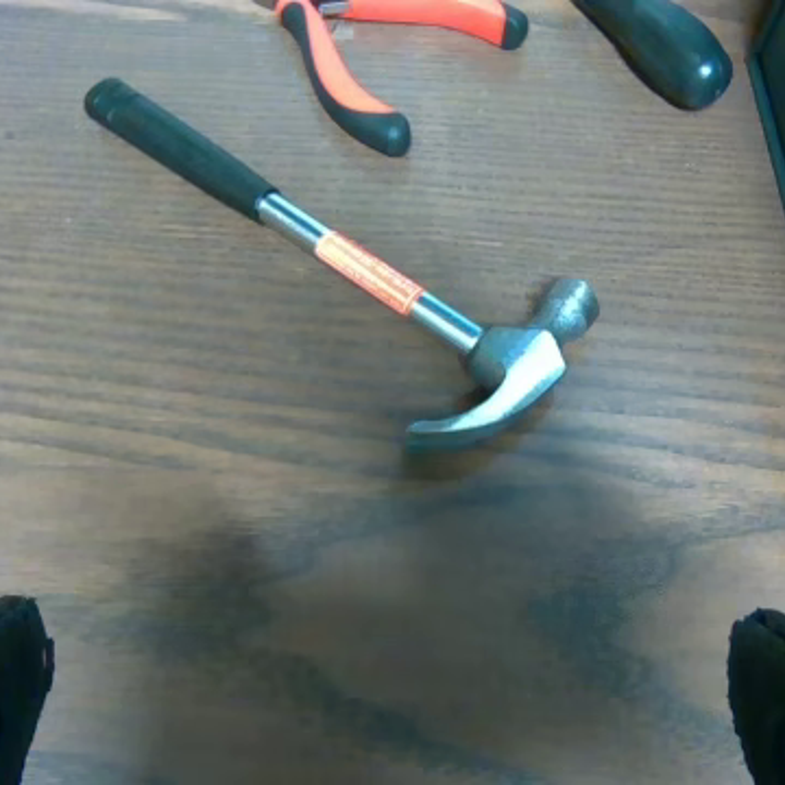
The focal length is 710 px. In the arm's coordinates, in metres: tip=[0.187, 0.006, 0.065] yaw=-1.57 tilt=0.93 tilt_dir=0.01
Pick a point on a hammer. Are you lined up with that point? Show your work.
Hammer: pixel (515, 363)
Where the gripper would land if it went straight down: (392, 691)
Error right in the image ≈ 0.030 m
Error up in the image ≈ 0.077 m
Image right, in the arm's axes = (cos(yaw), sin(yaw)) = (cos(-1.57), sin(-1.57)) = (0.001, -1.000)
Image up, in the arm's axes = (-sin(yaw), cos(yaw)) = (1.000, 0.001)
Move = error right * image right + error up * image up = 0.030 * (0.001, -1.000) + 0.077 * (1.000, 0.001) = (0.077, -0.030) m
Goal = tip + move = (0.187, 0.006) + (0.077, -0.030) = (0.264, -0.024) m
Distance to move = sqrt(0.077^2 + (-0.030)^2) = 0.083 m
Lined up (within 0.02 m)? 0.083 >= 0.02, so no
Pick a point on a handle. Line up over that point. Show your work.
Handle: pixel (123, 110)
Where the gripper would land if it went straight down: (392, 691)
Error right in the image ≈ -0.092 m
Error up in the image ≈ 0.177 m
Image right, in the arm's axes = (cos(yaw), sin(yaw)) = (cos(-1.57), sin(-1.57)) = (0.001, -1.000)
Image up, in the arm's axes = (-sin(yaw), cos(yaw)) = (1.000, 0.001)
Move = error right * image right + error up * image up = -0.092 * (0.001, -1.000) + 0.177 * (1.000, 0.001) = (0.177, 0.092) m
Goal = tip + move = (0.187, 0.006) + (0.177, 0.092) = (0.364, 0.098) m
Distance to move = sqrt(0.177^2 + 0.092^2) = 0.199 m
Lined up before moving (within 0.02 m)? 0.199 >= 0.02, so no
